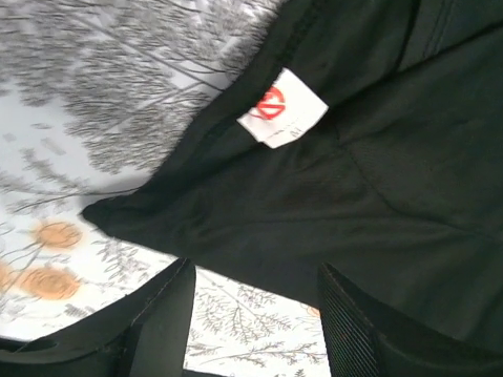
[request] From this photo, how wide is the small white tag at (x=291, y=109)? Use millimeters.
[reply] 30
[request] Can you tell how far the black t-shirt at (x=443, y=184) is from the camera? Use millimeters.
[reply] 208
[request] how far away is the small white tag at (x=291, y=109) from the camera in this shot
Use millimeters.
[reply] 159
